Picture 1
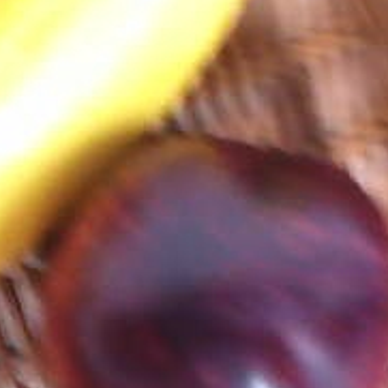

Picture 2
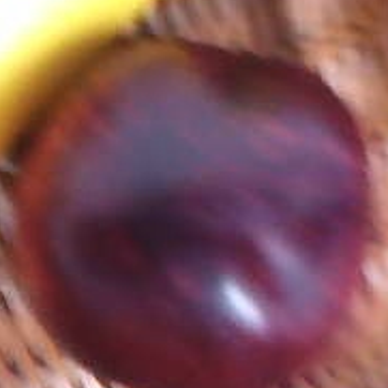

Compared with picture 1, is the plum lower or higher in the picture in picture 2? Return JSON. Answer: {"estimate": "higher"}
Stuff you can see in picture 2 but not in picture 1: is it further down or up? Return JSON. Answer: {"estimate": "down"}
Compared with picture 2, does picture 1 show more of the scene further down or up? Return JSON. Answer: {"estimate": "up"}
